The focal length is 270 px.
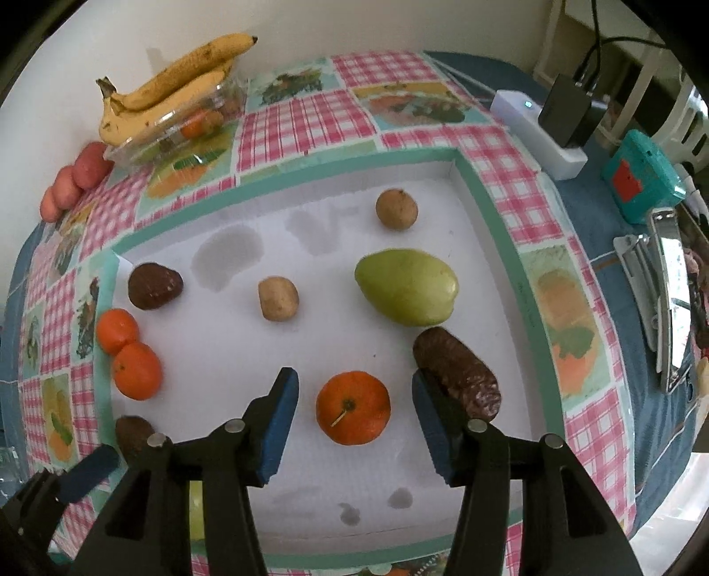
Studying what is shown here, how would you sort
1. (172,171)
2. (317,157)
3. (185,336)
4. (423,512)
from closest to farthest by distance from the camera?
1. (423,512)
2. (185,336)
3. (317,157)
4. (172,171)

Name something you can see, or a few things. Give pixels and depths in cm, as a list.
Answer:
- white sheet (309, 478): 12.8 cm
- tangerine (353, 407): 11.2 cm

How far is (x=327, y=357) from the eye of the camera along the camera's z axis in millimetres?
147

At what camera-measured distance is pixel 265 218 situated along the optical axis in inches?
7.05

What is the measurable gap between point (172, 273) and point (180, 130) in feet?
0.608

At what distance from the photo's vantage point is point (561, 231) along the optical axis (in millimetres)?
163

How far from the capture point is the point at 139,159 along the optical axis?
8.31 inches

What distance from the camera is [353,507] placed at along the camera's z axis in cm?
12.1

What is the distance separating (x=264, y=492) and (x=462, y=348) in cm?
13.9

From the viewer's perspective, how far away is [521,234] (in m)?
0.164

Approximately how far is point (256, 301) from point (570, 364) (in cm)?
20.9

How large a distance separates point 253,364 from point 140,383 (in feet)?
0.261

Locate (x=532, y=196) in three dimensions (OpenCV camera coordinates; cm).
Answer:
(14.4, -8.7, 17.0)

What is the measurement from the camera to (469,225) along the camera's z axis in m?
0.165

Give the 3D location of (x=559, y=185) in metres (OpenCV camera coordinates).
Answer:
(0.189, -0.109, 0.178)

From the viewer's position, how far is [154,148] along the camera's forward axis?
210 mm

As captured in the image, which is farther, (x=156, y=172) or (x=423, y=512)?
(x=156, y=172)

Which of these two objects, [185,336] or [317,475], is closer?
[317,475]
